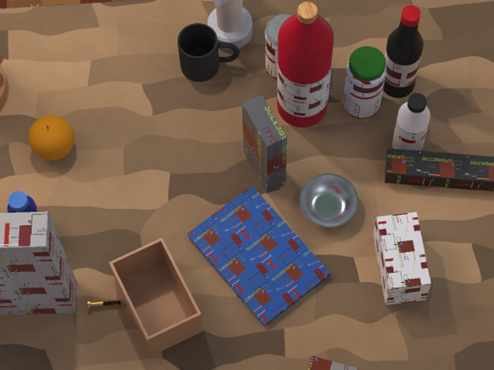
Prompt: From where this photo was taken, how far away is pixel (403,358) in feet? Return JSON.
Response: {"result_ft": 6.6}

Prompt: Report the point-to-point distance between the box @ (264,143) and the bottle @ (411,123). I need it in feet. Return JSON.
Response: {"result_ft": 0.8}

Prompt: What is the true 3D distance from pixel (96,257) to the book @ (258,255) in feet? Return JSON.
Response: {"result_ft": 0.9}

